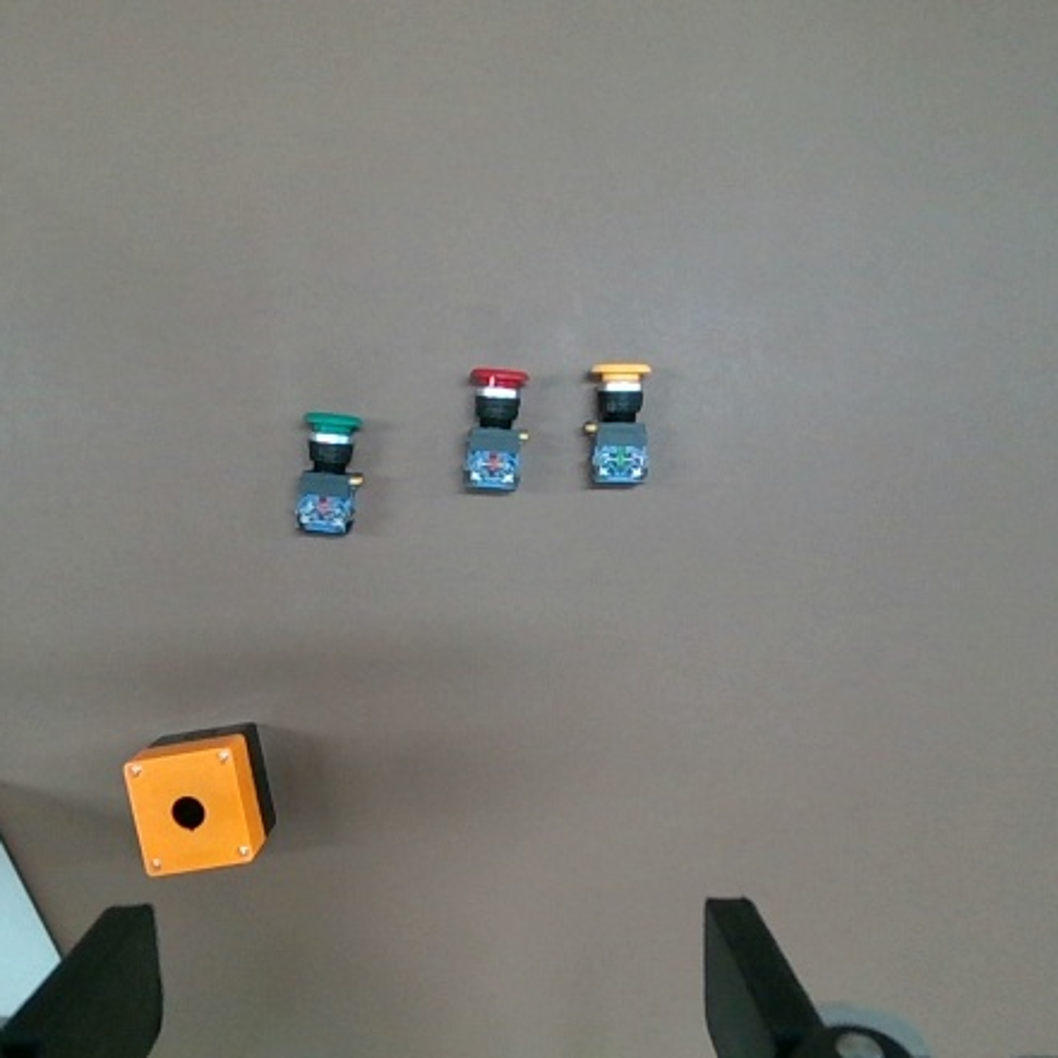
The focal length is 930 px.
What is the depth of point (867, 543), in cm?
63.7
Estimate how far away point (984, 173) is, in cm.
60.4
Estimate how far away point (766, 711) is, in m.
0.653
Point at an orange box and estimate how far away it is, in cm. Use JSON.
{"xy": [202, 802], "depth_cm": 59.9}
